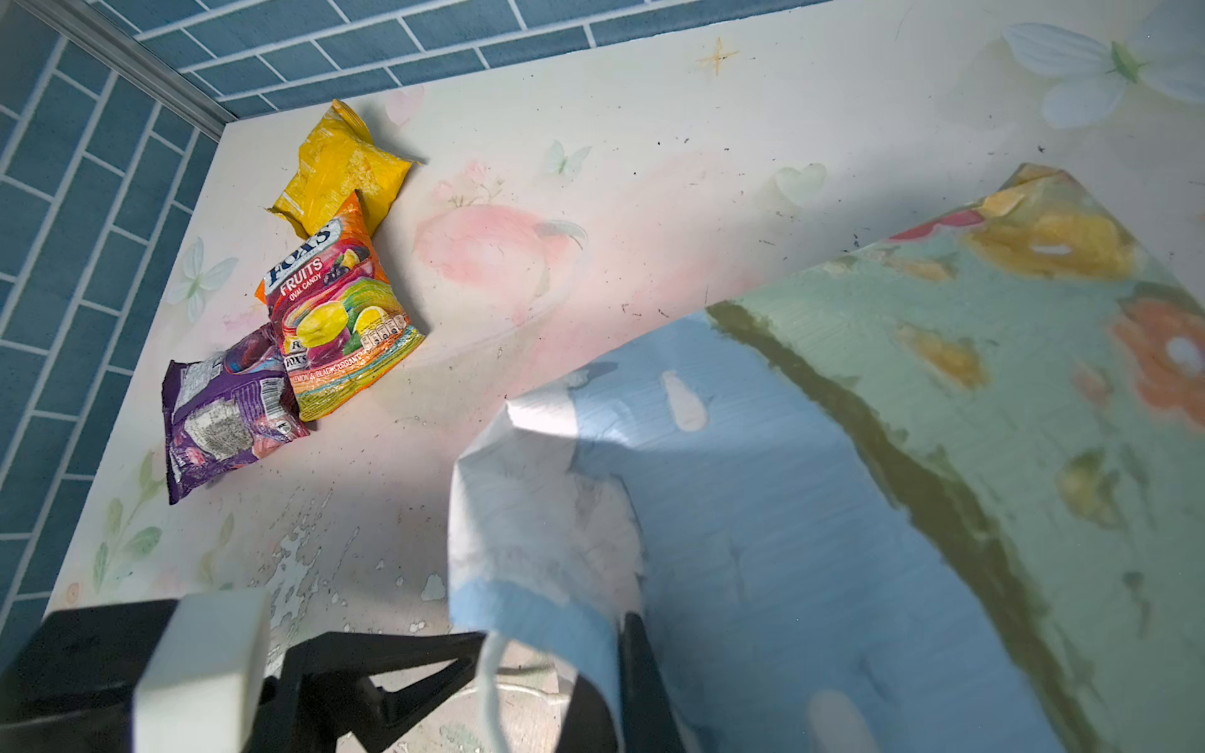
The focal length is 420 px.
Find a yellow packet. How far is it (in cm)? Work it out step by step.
Position in the image: (341, 158)
Opposite edges: (302, 238), (372, 140)
Size in pixels = √((372 − 302)² + (238 − 140)²) = 120 px
Real size ≈ 11.6 cm
Depth = focal length × real size ÷ size in pixels = 420 × 11.6 ÷ 120 = 40.6 cm
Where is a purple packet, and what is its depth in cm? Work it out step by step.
Position in the image: (228, 396)
Opposite edges: (199, 361), (240, 466)
Size in pixels = √((240 − 199)² + (466 − 361)²) = 113 px
Real size ≈ 10.3 cm
Depth = focal length × real size ÷ size in pixels = 420 × 10.3 ÷ 113 = 38.3 cm
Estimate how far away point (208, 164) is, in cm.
58.6
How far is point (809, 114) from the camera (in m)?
0.314
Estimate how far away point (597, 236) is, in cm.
34.5
